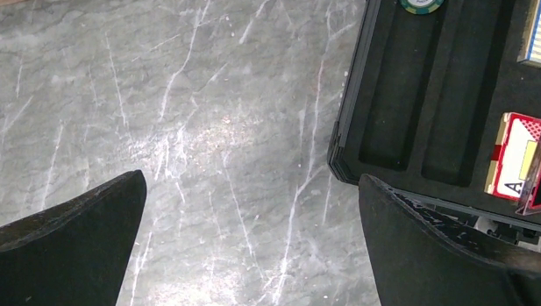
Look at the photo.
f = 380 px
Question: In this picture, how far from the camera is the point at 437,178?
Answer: about 0.313 metres

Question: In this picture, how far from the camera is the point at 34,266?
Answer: about 0.079 metres

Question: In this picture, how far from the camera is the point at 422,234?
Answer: about 0.090 metres

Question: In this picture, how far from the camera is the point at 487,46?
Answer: about 0.316 metres

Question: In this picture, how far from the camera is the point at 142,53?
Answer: about 0.350 metres

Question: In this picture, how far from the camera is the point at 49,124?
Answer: about 0.352 metres

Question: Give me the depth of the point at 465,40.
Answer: about 0.317 metres

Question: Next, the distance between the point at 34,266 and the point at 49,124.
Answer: about 0.320 metres

